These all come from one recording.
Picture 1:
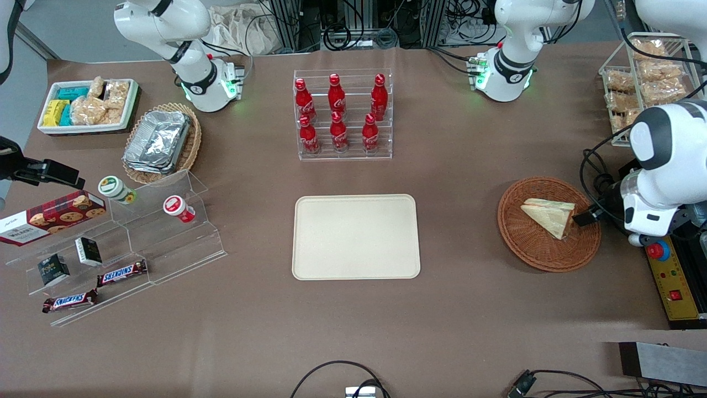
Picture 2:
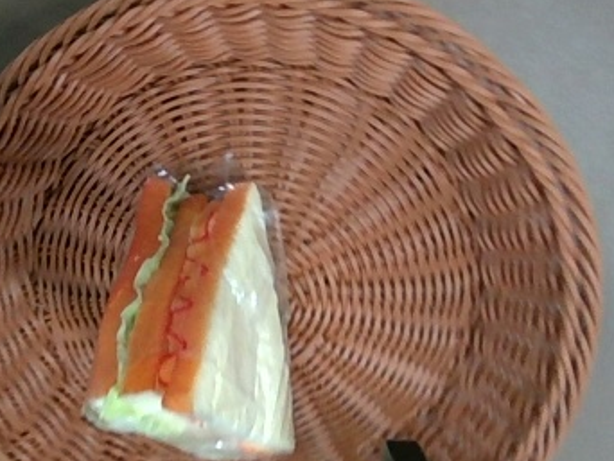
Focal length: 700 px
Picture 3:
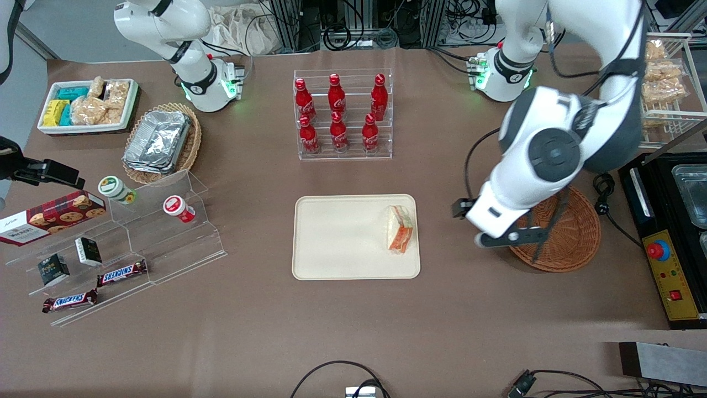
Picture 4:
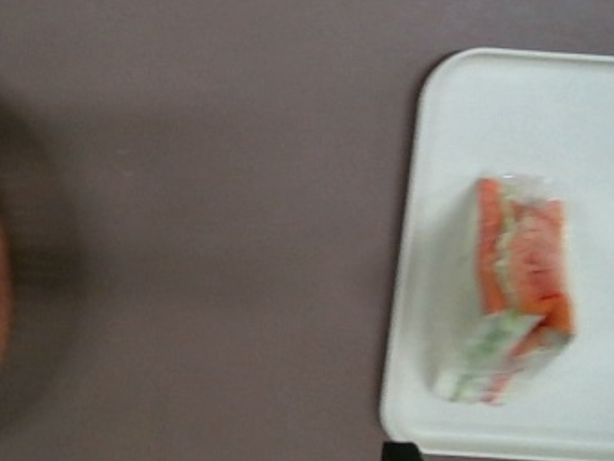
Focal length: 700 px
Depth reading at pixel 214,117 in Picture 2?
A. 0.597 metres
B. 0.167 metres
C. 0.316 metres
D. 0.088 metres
C

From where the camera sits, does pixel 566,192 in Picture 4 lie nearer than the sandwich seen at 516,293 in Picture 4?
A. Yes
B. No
B

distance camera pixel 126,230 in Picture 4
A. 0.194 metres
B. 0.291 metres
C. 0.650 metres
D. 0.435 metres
D

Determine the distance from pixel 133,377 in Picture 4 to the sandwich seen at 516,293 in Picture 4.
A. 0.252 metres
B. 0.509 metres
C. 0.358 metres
A

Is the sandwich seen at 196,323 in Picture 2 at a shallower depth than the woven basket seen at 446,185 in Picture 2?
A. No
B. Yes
B

